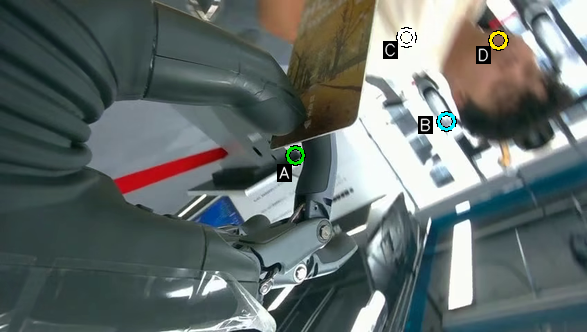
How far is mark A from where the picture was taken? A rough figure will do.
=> 134 cm
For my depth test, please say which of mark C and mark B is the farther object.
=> mark B
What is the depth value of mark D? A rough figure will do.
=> 67 cm
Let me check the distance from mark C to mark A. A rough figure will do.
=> 74 cm
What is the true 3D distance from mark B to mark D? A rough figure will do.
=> 124 cm
